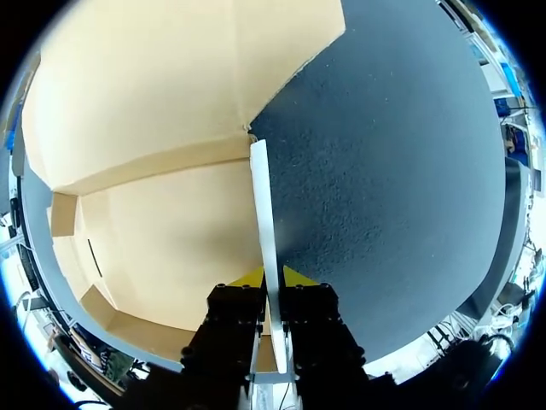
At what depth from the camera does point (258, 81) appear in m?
0.09

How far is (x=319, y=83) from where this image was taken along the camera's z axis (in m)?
0.09

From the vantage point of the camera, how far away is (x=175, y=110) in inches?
3.64

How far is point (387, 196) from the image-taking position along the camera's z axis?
0.10m

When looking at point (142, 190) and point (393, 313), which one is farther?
point (393, 313)

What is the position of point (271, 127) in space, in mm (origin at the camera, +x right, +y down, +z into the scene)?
(-2, -44, 97)

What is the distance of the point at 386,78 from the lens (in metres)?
0.09

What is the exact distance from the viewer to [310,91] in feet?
0.30

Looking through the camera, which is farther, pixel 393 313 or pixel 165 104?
pixel 393 313

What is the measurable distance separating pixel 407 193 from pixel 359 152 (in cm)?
5.1

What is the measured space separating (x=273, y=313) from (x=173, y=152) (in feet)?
0.38

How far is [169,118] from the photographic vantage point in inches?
3.67

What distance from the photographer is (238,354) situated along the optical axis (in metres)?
0.04

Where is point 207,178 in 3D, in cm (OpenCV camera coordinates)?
(-4.1, -1.6, 10.3)

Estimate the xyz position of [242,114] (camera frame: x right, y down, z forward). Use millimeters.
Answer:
(-19, -53, 94)

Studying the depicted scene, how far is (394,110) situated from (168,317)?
0.26m

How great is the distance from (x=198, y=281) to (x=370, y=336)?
0.18m

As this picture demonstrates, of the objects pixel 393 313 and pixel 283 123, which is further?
pixel 393 313

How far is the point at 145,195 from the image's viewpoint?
0.337 feet

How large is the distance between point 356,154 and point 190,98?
111 mm
